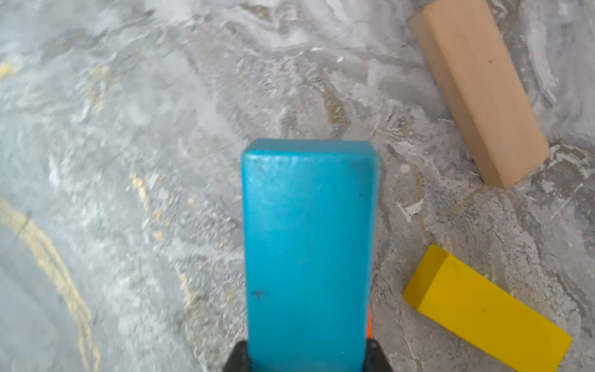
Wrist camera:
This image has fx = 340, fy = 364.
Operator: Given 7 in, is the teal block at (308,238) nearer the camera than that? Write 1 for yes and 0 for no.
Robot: 1
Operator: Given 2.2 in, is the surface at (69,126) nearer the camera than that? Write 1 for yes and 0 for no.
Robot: 0
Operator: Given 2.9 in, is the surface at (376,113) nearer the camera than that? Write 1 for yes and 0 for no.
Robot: 0
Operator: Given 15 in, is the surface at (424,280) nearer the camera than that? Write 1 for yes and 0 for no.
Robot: 1
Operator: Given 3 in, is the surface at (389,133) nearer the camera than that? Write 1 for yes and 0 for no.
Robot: 0
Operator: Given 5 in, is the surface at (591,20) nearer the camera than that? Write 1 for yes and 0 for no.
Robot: 0
